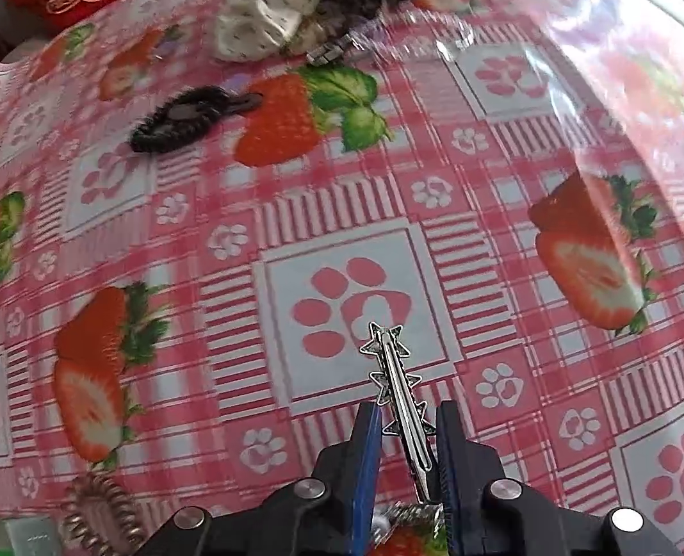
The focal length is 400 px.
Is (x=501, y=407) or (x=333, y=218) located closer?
(x=501, y=407)

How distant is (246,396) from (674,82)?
14.61 inches

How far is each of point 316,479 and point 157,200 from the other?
17.2cm

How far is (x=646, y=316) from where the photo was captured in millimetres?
145

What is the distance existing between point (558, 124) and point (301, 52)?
16.4 centimetres

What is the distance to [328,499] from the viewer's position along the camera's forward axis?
0.074 meters

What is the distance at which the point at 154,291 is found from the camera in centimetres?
17.5

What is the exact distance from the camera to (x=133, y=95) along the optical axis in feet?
0.779

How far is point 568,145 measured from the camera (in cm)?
18.4

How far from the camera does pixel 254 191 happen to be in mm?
189

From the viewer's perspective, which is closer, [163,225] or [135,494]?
[135,494]

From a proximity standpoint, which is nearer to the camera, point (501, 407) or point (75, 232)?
point (501, 407)

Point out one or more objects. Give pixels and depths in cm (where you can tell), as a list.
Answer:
- black fuzzy clip (185,120): 20.5 cm
- coil hair tie (98,514)
- cream bow (264,11): 20.6 cm
- silver star hair clip (396,386): 13.1 cm
- strawberry tablecloth (533,86): 20.3 cm

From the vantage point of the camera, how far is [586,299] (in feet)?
0.500

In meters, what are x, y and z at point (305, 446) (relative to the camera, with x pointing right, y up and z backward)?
(-0.016, -0.065, -0.144)

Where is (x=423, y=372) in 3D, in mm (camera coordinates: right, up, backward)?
(32, -37, -150)

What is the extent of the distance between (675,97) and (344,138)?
0.847ft

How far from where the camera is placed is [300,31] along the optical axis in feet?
0.732
